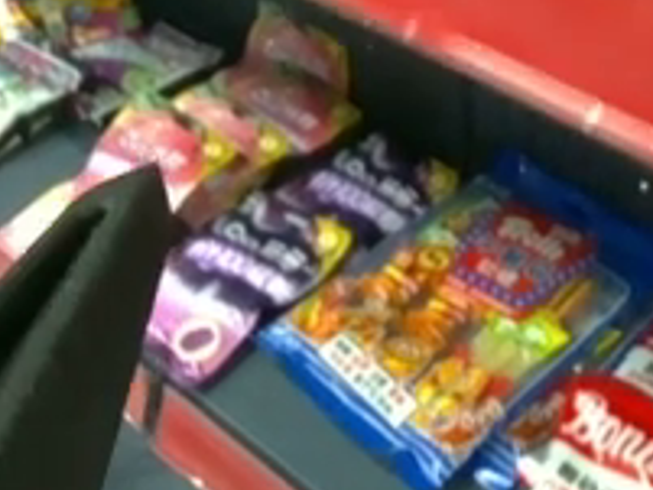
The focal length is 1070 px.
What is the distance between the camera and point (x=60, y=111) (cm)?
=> 90.6
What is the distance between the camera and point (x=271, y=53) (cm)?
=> 95.1
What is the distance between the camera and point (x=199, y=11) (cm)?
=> 101.9
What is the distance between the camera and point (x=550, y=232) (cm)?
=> 69.7
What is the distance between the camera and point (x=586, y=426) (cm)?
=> 57.3
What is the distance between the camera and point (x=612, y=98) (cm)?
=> 23.7
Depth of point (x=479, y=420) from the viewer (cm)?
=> 60.1
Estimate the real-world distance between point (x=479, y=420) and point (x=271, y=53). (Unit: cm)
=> 45.9
